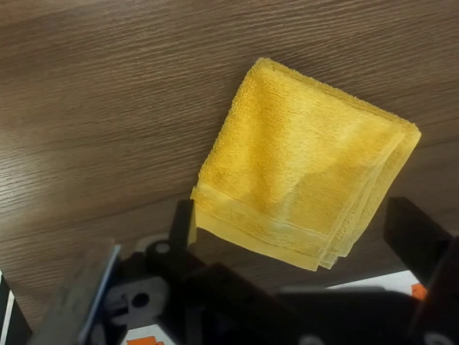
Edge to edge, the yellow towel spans 18 cm.
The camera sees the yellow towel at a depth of 34 cm.
